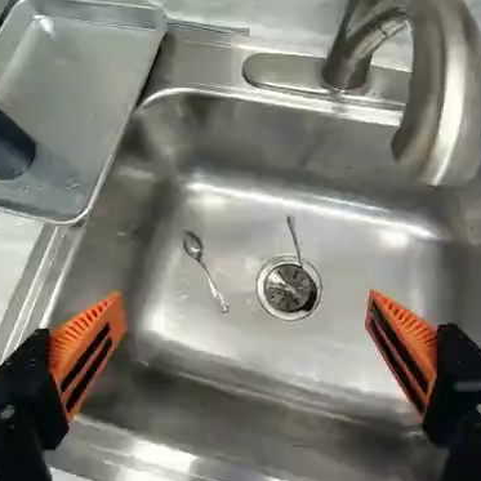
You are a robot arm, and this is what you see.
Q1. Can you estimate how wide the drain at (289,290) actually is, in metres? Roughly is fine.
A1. 0.11 metres

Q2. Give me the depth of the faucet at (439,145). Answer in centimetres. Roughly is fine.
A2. 17 centimetres

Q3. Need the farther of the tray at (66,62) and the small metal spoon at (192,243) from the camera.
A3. the small metal spoon

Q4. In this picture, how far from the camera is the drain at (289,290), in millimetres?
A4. 537 millimetres

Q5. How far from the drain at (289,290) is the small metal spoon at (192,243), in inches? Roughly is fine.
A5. 8 inches

